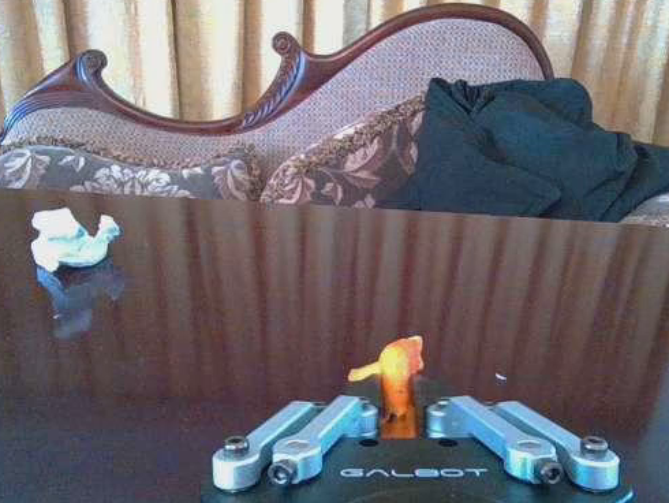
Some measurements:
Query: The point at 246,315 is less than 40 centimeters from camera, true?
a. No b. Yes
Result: b
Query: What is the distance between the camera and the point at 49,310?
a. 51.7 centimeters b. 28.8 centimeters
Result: b
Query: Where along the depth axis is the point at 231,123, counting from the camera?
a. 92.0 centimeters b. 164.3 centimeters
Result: b
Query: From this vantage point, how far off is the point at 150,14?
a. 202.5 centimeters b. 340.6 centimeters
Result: a
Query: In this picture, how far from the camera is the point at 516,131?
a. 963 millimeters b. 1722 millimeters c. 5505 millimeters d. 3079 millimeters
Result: a
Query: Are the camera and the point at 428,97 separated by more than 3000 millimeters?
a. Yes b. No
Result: b
